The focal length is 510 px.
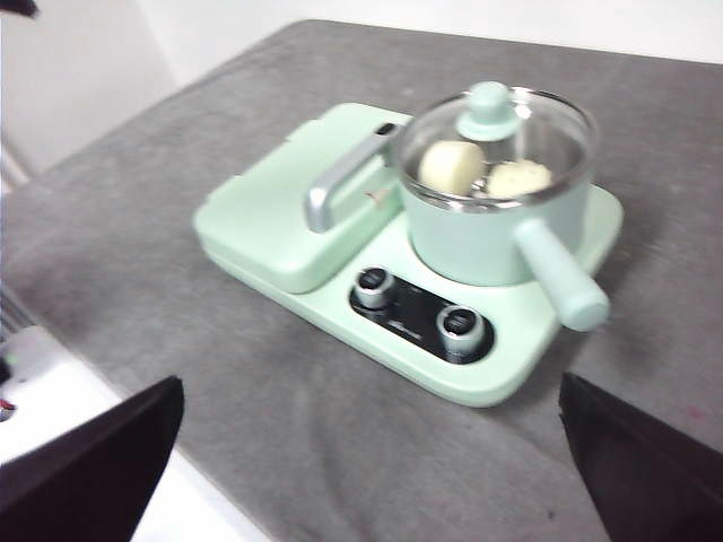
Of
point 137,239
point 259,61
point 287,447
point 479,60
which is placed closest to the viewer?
point 287,447

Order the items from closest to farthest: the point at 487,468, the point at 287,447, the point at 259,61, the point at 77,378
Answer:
the point at 487,468, the point at 287,447, the point at 77,378, the point at 259,61

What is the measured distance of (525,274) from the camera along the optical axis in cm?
40.6

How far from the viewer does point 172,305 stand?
55.3 cm

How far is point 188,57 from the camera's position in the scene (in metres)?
1.49

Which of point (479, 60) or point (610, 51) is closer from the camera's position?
point (610, 51)

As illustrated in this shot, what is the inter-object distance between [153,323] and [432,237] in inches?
12.55

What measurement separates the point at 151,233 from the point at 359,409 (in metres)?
0.39

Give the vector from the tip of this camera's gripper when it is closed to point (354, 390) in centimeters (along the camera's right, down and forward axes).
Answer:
(-1.5, 7.4, 31.5)

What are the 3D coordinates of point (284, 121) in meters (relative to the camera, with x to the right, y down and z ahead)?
(-0.136, -0.233, 0.801)

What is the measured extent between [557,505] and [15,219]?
784 millimetres

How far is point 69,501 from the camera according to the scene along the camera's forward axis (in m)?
0.08

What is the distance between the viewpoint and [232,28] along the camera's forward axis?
1.28m

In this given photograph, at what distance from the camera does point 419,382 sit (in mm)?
387

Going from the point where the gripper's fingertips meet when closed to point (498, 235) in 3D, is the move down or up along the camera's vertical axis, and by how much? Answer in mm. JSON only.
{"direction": "up", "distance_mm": 55}

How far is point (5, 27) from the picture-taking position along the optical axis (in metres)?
1.21

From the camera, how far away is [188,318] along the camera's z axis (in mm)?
535

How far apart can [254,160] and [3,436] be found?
443 millimetres

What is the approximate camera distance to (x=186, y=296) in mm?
559

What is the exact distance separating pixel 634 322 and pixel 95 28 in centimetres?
150.5

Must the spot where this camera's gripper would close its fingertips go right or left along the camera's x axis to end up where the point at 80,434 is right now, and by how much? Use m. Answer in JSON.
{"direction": "left", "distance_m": 0.054}

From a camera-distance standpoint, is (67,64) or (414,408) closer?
(414,408)

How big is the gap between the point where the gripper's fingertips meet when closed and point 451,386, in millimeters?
254

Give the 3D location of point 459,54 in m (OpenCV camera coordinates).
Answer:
(0.147, -0.355, 0.846)

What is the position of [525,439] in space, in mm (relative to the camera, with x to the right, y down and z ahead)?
(116, 127, 382)

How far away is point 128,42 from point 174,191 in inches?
39.33

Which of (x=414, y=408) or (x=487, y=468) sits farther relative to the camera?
(x=414, y=408)
